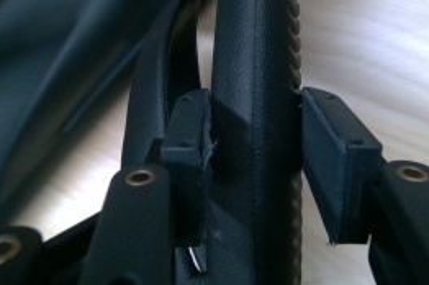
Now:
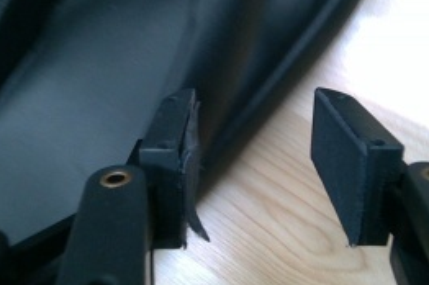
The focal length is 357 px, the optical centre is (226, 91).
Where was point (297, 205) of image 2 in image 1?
hidden
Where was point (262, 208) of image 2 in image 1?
hidden
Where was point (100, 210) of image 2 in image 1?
on the gripper
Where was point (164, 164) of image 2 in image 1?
on the gripper
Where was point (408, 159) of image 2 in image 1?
hidden
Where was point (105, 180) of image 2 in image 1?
on the gripper
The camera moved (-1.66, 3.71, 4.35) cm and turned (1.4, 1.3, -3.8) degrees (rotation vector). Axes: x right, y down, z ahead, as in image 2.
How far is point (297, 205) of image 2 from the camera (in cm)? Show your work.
In image 1: hidden, so can't triangulate
Depth by eye ≈ 14.9 cm
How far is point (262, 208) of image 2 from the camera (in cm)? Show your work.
In image 1: hidden, so can't triangulate
Depth by eye ≈ 15.1 cm
